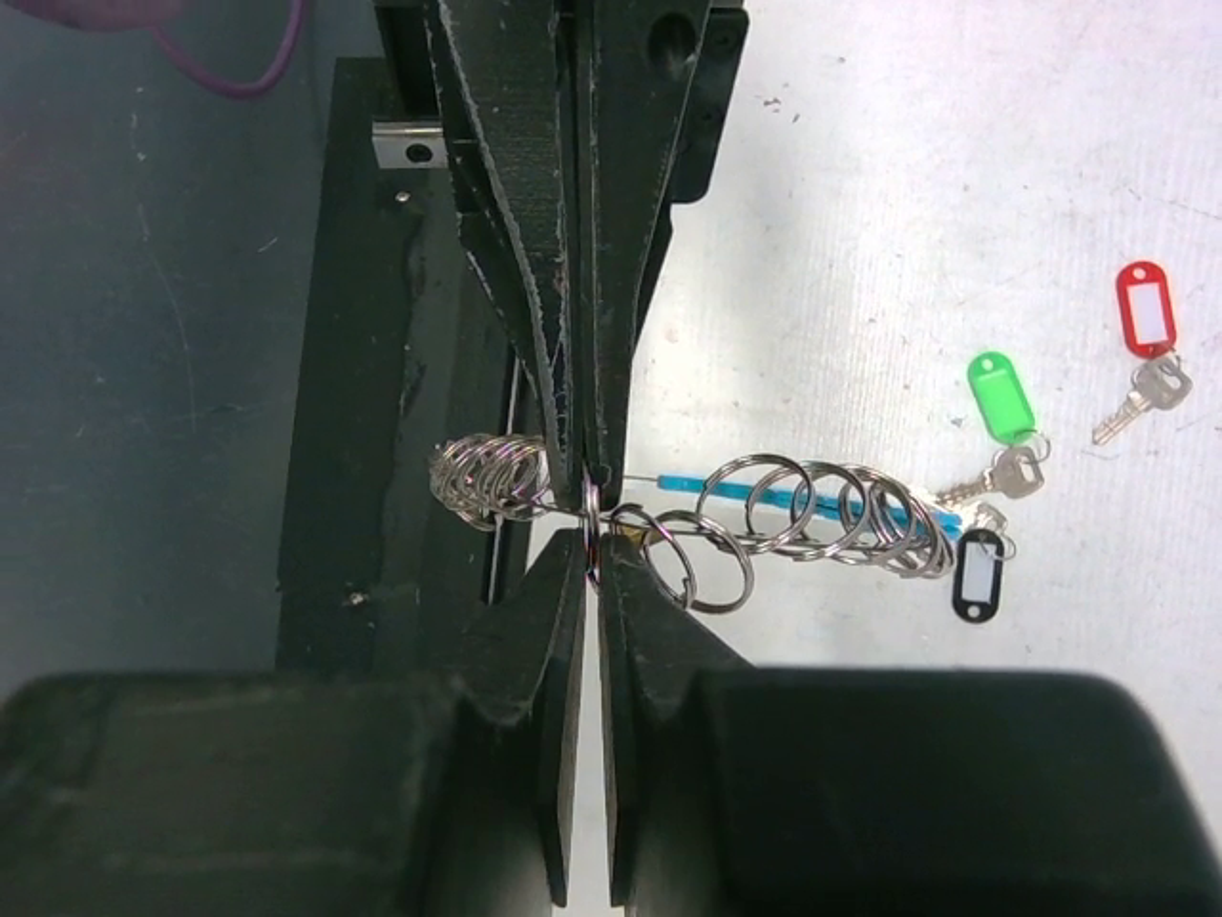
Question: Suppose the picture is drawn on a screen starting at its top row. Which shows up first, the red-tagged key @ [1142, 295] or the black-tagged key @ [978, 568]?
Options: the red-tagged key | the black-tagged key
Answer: the red-tagged key

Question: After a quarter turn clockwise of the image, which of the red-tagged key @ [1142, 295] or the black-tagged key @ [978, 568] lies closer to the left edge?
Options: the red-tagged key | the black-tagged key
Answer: the black-tagged key

